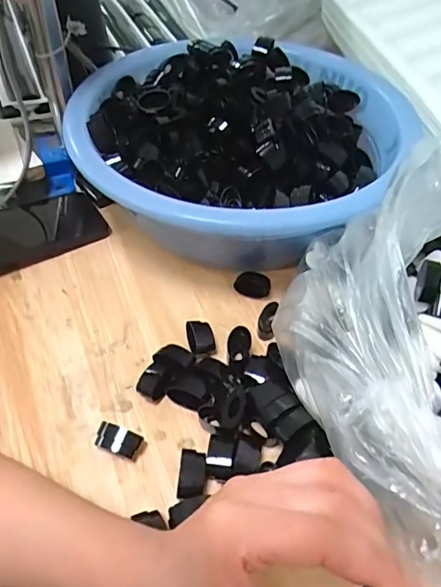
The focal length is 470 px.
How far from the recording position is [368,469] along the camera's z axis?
9.09 inches

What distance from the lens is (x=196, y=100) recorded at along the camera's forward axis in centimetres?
56.7

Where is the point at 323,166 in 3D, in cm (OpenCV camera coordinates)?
(10.6, -13.1, 48.4)

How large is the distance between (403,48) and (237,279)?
0.348 metres

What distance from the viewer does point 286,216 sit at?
1.271ft

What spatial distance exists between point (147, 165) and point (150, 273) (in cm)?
10.6

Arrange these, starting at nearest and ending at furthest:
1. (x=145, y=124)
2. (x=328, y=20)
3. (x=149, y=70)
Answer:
(x=145, y=124)
(x=149, y=70)
(x=328, y=20)

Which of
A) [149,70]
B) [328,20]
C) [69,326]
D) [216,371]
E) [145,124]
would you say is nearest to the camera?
[216,371]

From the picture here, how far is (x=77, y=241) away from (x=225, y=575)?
38.2cm

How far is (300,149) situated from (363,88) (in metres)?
0.135

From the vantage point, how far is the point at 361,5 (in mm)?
628

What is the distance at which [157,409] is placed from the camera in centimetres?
37.5

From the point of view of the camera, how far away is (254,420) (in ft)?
1.208

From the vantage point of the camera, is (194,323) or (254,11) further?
(254,11)

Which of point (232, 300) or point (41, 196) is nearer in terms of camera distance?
point (232, 300)

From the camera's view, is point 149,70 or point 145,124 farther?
point 149,70

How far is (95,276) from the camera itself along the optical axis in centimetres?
47.6

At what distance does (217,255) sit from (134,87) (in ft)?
0.801

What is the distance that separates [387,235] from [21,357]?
1.007 feet

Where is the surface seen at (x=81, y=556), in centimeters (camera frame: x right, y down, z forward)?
(-6.7, 12.7, 22.7)

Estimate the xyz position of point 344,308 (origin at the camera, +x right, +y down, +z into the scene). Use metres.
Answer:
(0.076, 0.009, 0.289)

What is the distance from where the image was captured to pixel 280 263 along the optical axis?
0.459 meters

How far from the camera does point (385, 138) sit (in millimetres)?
502
